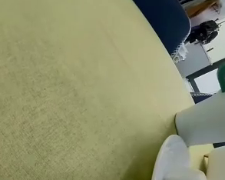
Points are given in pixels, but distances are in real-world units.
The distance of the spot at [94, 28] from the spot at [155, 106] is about 137 mm.
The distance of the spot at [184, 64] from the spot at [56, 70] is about 2690 mm.
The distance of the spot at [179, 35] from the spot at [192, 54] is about 2321 mm.
